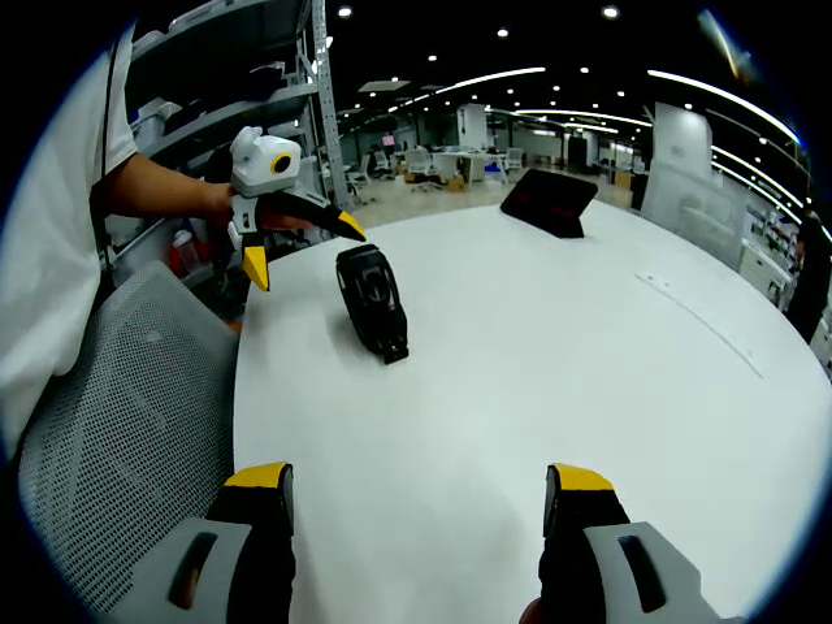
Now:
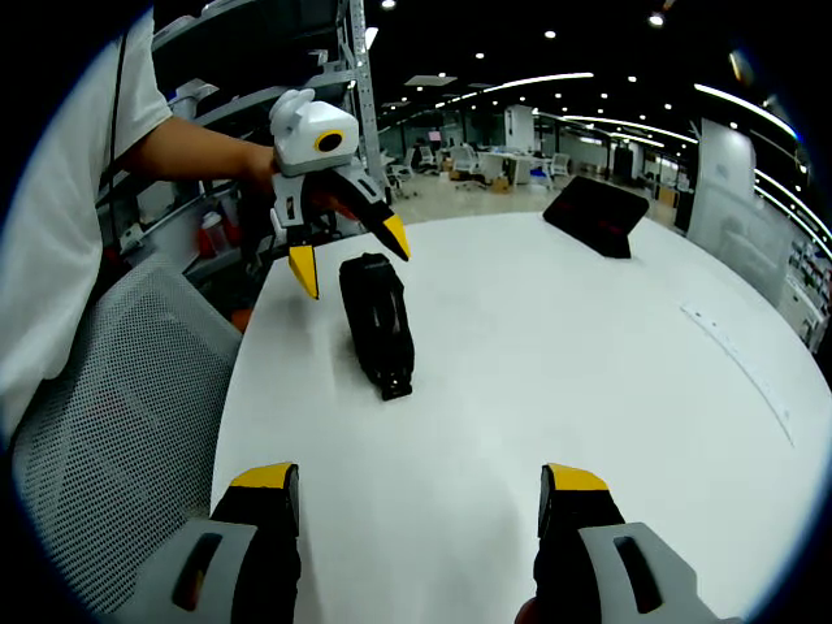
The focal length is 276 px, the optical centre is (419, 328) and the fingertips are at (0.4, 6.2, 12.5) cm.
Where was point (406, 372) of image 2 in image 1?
[402, 339]
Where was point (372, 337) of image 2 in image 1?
[371, 312]
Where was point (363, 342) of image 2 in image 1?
[363, 318]
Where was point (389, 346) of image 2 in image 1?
[386, 318]
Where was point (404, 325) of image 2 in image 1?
[397, 299]
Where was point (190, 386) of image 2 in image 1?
[194, 388]
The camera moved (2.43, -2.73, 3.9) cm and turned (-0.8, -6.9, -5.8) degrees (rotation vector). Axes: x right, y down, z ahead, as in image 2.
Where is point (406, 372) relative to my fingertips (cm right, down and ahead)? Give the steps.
Same point in image 1: (402, 339)
Lens distortion: small
Without the rotation = (402, 339) rotated by (0.8, 6.9, 5.8) degrees = (434, 335)
Disparity in y = 335 − 372 = -37 px
Pixels from centre = 335 − 328 = 7 px
Depth = (focal length × move down − pixels from centre × move ahead) / disparity = (276 × (-2.73) − 7 × 3.9) / (-37) = (-753.48 − 27.3) / (-37) = -780.78 / (-37) = 21.1 cm
Right of the camera = (x − centre x) × depth / focal length = (406 − 419) × 21.1 / 276 = -1.0 cm
Down from the camera = (y − centre y) × depth / focal length = (372 − 328) × 21.1 / 276 = 3.4 cm
From the fingertips = (right, down, depth) − fingertips = (-1.0, 3.4, 21.1) − (0.4, 6.2, 12.5) = (-1.4, -2.8, 8.6) cm
Is that point where the fingertips would close? no
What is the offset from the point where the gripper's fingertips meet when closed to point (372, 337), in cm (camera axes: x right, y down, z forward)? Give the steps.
Same point in image 1: (371, 312)
Lens distortion: small
Without the rotation = (371, 312) rotated by (0.8, 6.9, 5.8) degrees = (407, 305)
Disparity in x = 407 − 372 = 35 px
Pixels from centre = 407 − 419 = -12 px
Depth = (focal length × move right − pixels from centre × move ahead) / disparity = (276 × 2.43 − (-12) × 3.9) / 35 = (670.68 − (-46.8)) / 35 = 717.48 / 35 = 20.5 cm
Right of the camera = (x − centre x) × depth / focal length = (372 − 419) × 20.5 / 276 = -3.5 cm
Down from the camera = (y − centre y) × depth / focal length = (337 − 328) × 20.5 / 276 = 0.7 cm
From the fingertips = (right, down, depth) − fingertips = (-3.5, 0.7, 20.5) − (0.4, 6.2, 12.5) = (-3.9, -5.5, 8.0) cm
Is that point where the fingertips would close? no
